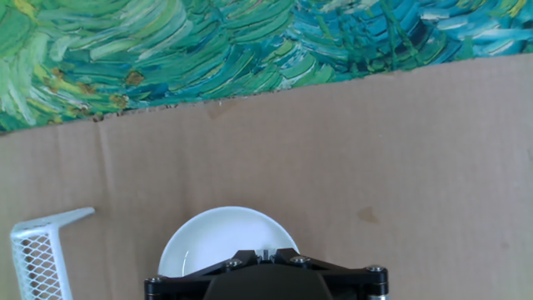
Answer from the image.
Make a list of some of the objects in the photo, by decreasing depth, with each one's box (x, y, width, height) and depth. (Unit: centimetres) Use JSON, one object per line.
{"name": "white bowl", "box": [158, 207, 141, 71], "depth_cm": 28.1}
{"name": "white metal mesh holder", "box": [11, 208, 83, 92], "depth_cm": 26.6}

